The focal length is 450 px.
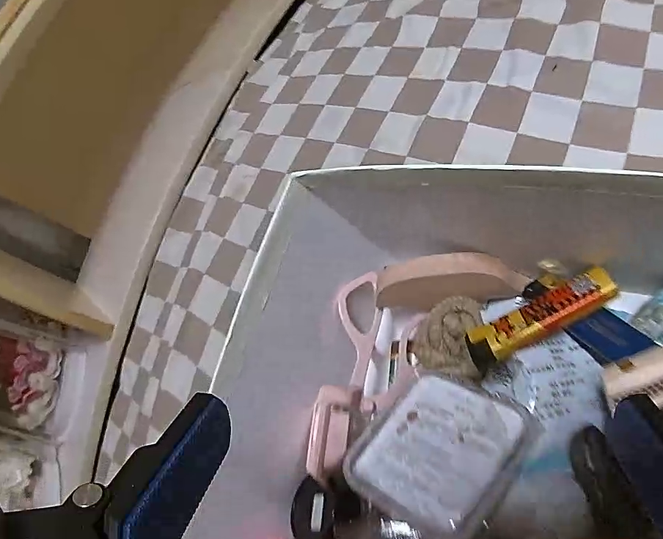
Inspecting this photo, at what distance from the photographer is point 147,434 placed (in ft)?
1.310

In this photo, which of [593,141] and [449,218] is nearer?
[449,218]

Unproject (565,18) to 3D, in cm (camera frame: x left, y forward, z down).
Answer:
(-17.7, 28.4, -20.3)

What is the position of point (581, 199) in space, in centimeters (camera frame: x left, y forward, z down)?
(-9.3, 15.1, -2.7)

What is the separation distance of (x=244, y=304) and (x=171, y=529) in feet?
0.455

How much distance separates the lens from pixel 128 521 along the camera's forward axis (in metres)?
0.070

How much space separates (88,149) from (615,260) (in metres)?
0.707

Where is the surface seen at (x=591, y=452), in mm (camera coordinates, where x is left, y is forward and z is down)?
(-106, 156, 79)

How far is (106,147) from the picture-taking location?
2.106 ft

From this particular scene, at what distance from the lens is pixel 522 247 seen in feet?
0.689

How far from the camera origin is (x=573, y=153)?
0.254 meters

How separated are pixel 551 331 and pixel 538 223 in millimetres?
54

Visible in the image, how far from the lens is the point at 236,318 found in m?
0.212

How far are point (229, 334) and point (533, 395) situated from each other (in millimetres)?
145

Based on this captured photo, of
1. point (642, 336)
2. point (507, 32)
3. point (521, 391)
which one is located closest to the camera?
point (642, 336)

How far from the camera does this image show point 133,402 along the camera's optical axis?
434mm

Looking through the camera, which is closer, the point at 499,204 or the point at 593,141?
the point at 499,204

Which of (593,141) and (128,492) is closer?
(128,492)

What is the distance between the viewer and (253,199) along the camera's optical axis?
0.423 m

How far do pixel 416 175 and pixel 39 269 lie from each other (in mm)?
631

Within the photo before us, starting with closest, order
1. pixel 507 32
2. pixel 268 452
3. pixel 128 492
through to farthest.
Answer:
pixel 128 492 < pixel 268 452 < pixel 507 32

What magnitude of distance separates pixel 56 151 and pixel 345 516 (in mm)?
650

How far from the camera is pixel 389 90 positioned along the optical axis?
37.3 cm
